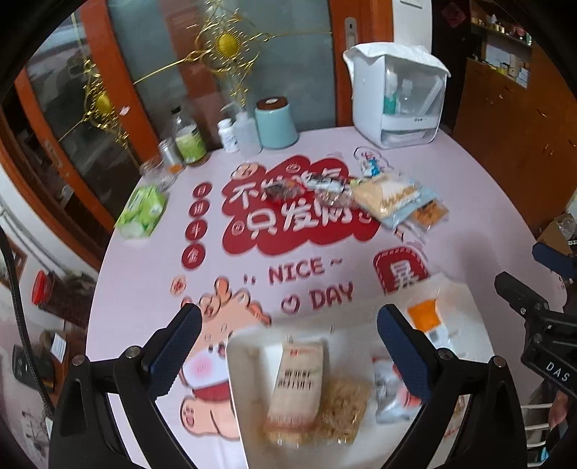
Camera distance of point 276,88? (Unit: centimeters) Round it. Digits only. 54
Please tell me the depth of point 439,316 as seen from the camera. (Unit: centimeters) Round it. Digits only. 27
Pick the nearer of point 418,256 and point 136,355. point 136,355
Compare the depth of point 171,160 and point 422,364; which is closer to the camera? point 422,364
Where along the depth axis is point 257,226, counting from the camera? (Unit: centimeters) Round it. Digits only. 43
